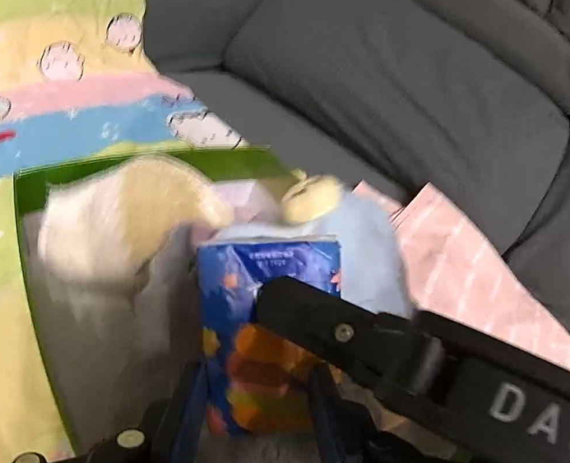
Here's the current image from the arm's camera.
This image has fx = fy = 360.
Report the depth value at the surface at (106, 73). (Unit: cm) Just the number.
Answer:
48.4
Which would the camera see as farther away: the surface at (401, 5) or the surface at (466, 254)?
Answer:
surface at (401, 5)
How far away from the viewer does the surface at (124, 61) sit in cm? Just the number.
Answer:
51.5
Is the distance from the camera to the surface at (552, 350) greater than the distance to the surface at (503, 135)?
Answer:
no
